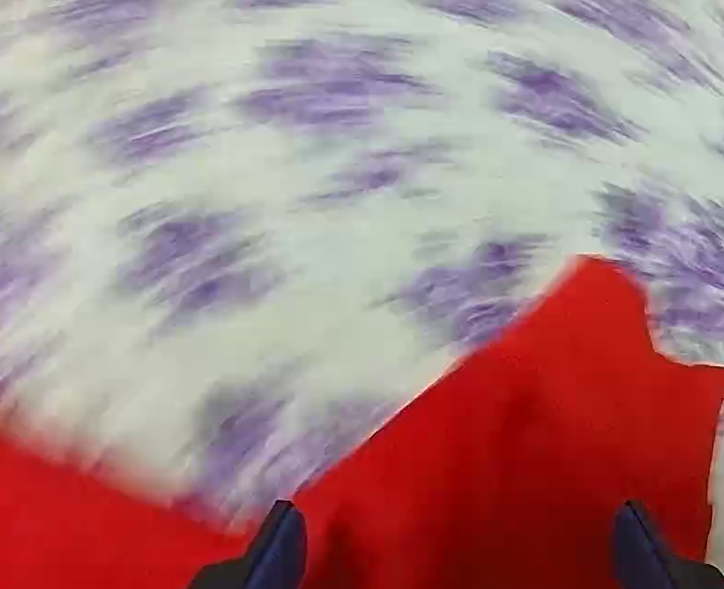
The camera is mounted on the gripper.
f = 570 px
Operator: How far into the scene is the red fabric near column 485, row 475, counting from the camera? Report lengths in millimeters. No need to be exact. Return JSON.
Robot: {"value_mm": 171}
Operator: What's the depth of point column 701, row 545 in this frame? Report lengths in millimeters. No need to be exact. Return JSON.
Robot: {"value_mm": 160}
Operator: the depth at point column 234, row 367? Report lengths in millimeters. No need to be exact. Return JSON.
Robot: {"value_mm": 202}
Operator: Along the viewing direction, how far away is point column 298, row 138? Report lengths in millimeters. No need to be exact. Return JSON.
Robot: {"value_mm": 244}
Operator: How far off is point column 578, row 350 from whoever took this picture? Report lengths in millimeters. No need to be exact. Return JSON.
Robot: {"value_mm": 192}
